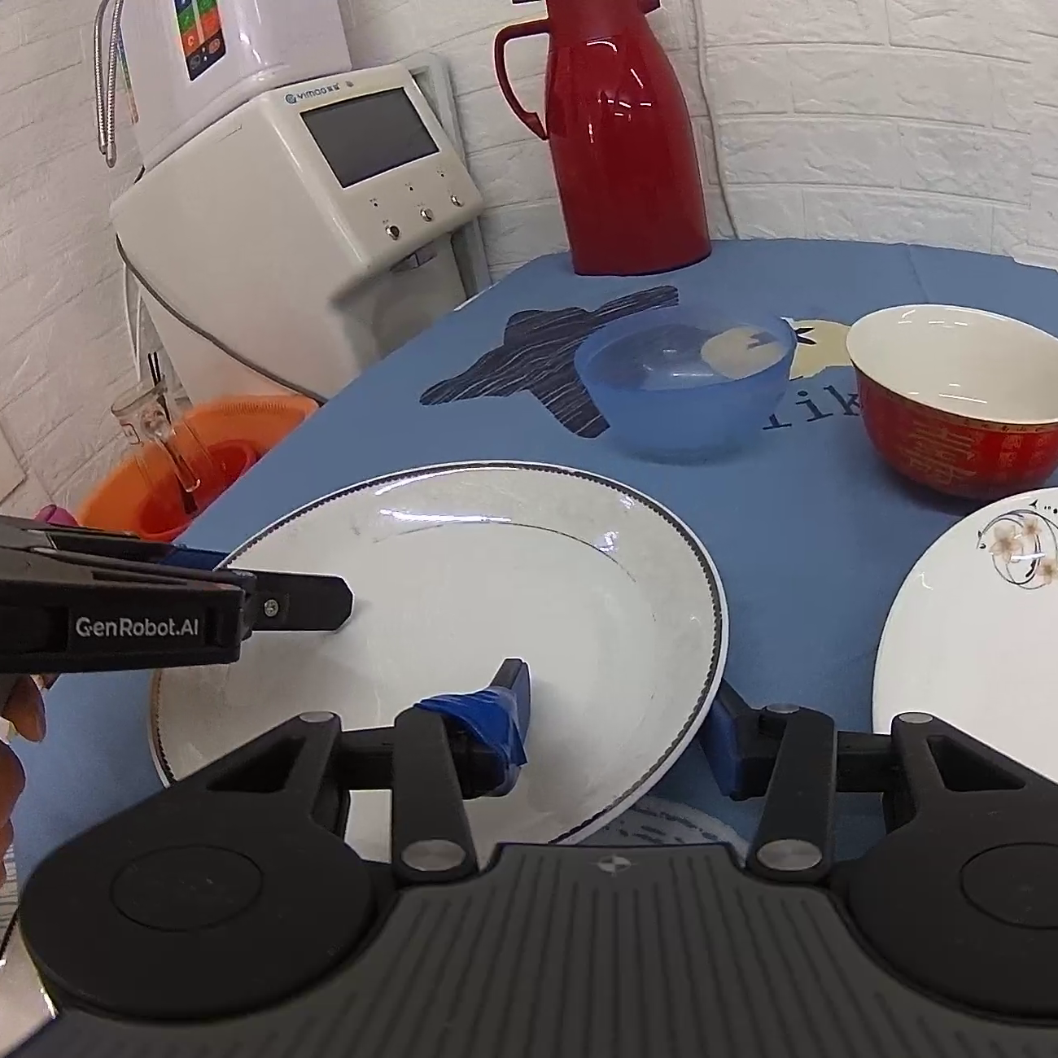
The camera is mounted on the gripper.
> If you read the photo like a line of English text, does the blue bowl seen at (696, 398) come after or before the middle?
after
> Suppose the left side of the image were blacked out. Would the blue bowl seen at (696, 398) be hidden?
no
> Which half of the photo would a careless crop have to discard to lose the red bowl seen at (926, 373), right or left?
right
